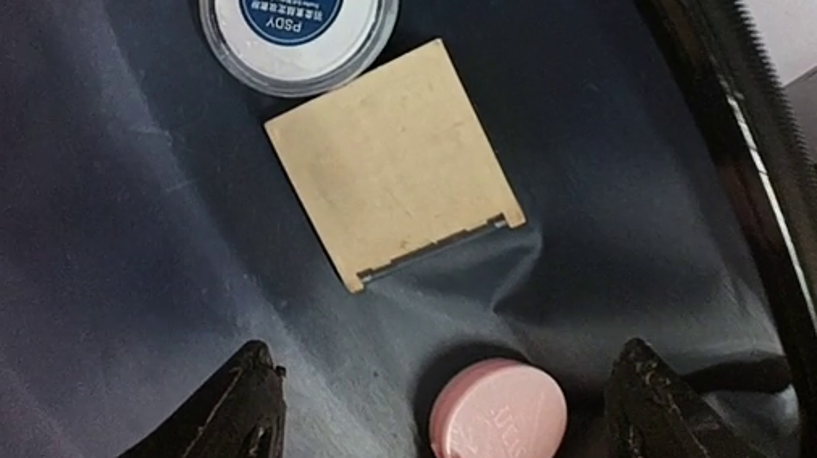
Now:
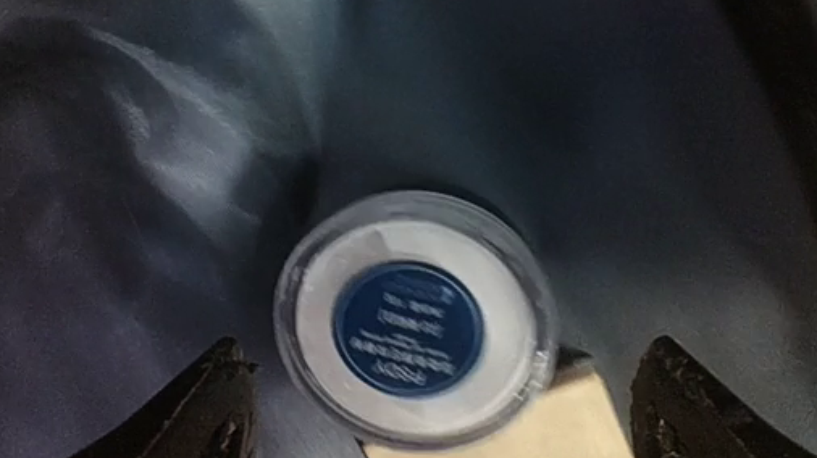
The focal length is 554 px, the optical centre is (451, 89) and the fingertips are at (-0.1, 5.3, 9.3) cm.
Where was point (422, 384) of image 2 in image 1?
[300, 32]
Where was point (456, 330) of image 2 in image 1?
out of view
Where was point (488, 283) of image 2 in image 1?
out of view
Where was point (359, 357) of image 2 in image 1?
[257, 15]
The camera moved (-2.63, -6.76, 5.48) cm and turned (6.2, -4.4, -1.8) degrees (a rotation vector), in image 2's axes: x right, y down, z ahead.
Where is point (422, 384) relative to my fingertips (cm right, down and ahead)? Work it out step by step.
Same point in image 1: (300, 32)
Lens distortion: too large to triangulate
Estimated depth ≈ 11.4 cm
Right of the camera ≈ -0.7 cm
Down from the camera ≈ 6.7 cm
From the fingertips = (right, down, depth) - fingertips = (-0.7, 6.7, 11.4) - (-0.1, 5.3, 9.3) = (-0.6, 1.4, 2.1) cm
Between the fingers? no
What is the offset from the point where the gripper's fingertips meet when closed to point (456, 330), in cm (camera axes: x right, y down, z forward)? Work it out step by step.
Same point in image 1: out of view, so can't triangulate
Estimated depth ≈ 11.3 cm
Right of the camera ≈ 0.1 cm
Down from the camera ≈ 5.2 cm
From the fingertips = (right, down, depth) - fingertips = (0.1, 5.2, 11.3) - (-0.1, 5.3, 9.3) = (0.2, -0.1, 2.0) cm
Between the fingers? no
